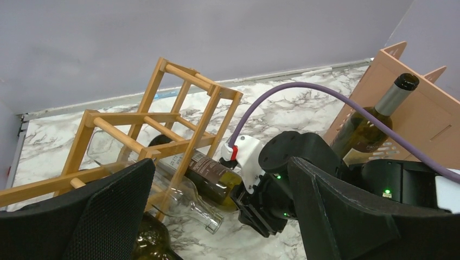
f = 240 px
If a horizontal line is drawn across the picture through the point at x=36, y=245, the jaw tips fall above it.
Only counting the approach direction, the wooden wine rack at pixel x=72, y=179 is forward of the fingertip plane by 88 mm.
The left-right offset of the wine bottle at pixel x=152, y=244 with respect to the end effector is 115 mm to the left.
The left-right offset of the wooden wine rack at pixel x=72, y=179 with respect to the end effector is 227 mm to the left.
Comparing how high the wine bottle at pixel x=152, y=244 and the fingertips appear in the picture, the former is lower.
